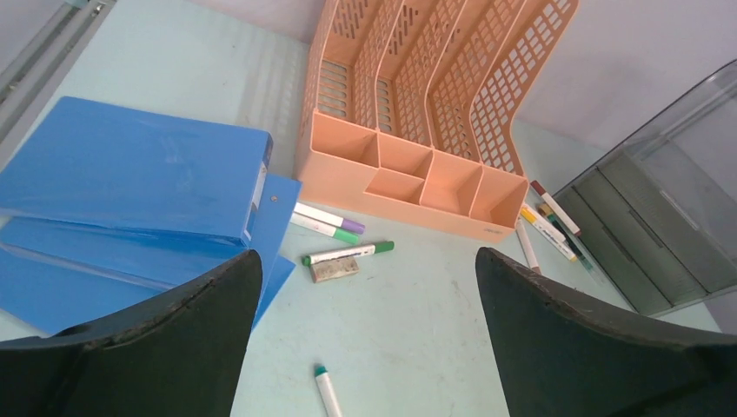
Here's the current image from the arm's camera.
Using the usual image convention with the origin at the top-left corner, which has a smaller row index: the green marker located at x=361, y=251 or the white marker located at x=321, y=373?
the green marker
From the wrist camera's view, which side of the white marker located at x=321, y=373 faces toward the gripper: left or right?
right
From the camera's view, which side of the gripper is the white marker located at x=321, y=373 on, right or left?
left
